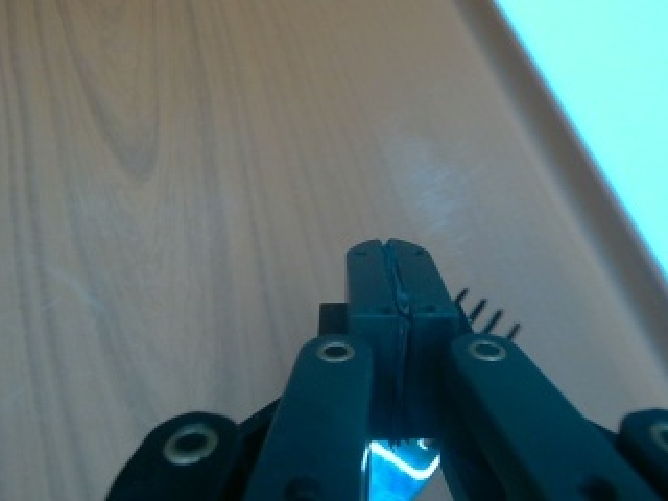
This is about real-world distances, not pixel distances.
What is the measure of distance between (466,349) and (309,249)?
89mm

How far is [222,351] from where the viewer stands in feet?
0.44

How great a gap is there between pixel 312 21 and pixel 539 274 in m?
0.14

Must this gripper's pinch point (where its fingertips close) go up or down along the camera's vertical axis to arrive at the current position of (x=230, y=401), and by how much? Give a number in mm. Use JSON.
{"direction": "down", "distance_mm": 37}

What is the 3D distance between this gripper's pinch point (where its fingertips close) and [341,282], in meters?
0.04

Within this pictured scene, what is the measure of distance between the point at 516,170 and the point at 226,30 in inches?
5.09

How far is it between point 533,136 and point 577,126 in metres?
0.02

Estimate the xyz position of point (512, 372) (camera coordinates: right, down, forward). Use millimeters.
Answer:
(24, 16, 60)

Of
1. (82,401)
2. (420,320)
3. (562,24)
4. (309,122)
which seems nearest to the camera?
(420,320)

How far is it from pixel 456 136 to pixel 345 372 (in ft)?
0.44

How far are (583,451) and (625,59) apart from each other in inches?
8.26

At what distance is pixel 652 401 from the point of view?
13.5 centimetres

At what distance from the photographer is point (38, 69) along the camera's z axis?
0.17 m

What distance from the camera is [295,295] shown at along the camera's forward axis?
14.3 centimetres

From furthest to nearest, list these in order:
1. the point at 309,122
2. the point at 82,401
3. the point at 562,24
the point at 562,24 > the point at 309,122 > the point at 82,401

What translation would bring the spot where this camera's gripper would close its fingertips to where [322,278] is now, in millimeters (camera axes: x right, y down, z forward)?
(-15, 3, 34)

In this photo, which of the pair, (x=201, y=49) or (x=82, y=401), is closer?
(x=82, y=401)

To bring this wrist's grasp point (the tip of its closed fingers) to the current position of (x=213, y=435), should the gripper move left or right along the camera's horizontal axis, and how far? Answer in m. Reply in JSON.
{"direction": "left", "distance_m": 0.026}

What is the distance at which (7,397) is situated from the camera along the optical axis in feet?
0.42

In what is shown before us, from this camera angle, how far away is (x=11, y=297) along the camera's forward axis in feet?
0.45

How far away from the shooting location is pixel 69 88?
0.17 meters

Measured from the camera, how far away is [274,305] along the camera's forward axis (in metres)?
0.14

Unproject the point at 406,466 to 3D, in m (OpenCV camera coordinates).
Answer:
(0.014, 0.042, 0.089)

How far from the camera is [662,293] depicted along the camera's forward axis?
138 millimetres

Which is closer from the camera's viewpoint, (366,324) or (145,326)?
(366,324)

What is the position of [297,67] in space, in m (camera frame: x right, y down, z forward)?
(-0.014, -0.073, 0.181)
